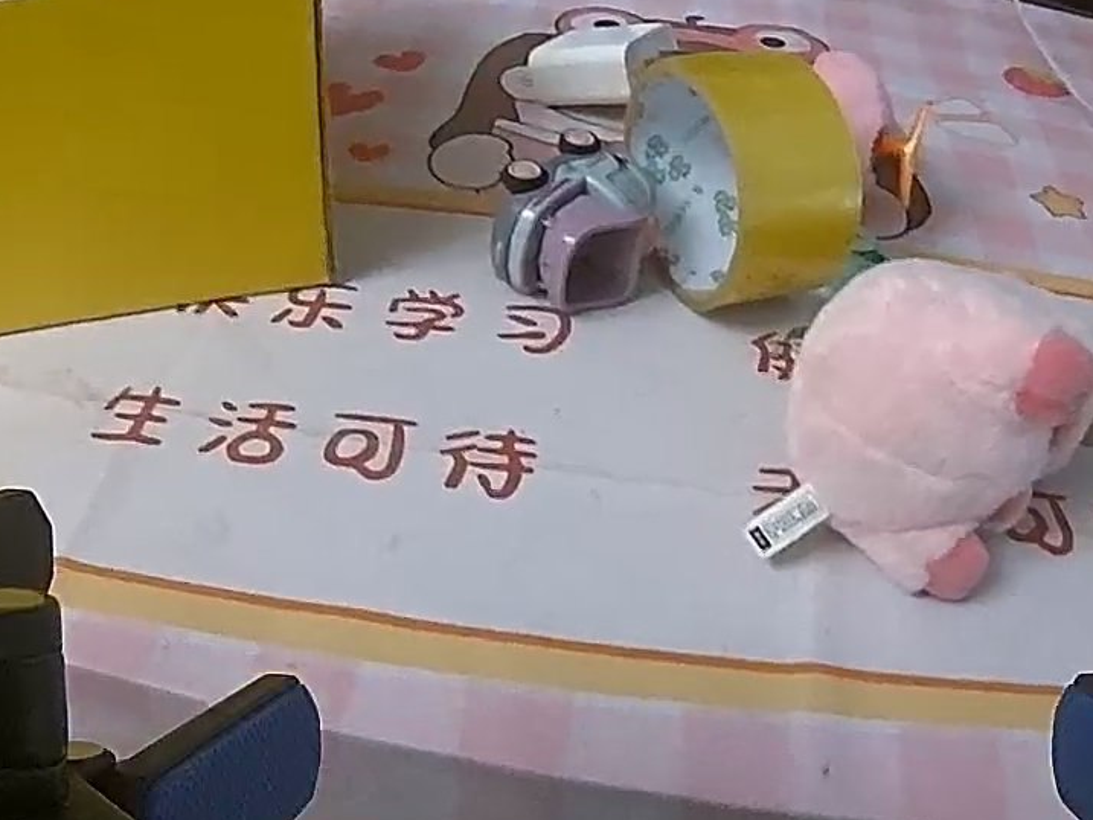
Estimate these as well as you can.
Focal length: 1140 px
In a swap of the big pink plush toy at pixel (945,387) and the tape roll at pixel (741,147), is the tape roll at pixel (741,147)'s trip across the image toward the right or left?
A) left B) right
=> B
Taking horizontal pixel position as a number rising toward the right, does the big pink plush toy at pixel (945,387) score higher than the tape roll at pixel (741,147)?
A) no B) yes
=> B
